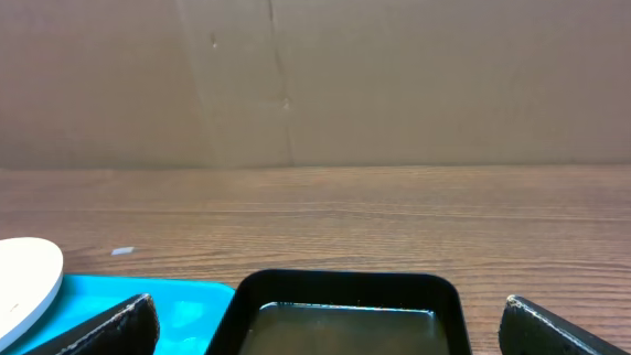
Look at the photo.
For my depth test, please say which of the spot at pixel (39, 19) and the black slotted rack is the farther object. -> not in frame
